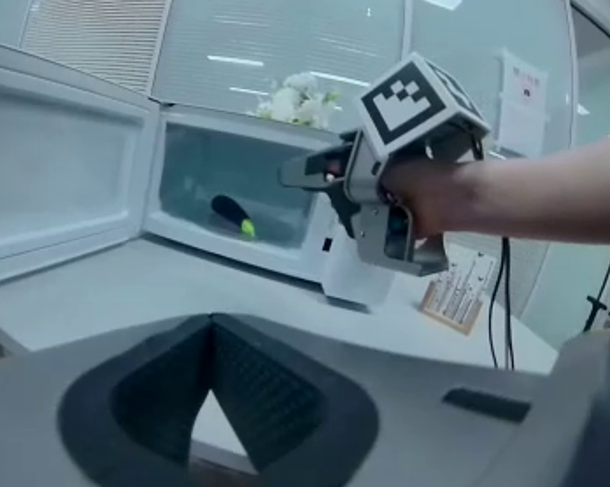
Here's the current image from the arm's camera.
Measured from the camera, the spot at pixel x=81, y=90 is 18.9cm away.
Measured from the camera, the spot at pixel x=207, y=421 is 18.1cm away.
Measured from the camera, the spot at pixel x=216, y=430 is 17.8cm away.
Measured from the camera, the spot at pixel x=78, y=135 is 21.5cm away.
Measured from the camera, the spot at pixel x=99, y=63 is 83.3cm away.
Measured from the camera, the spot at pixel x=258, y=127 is 38.3cm away.
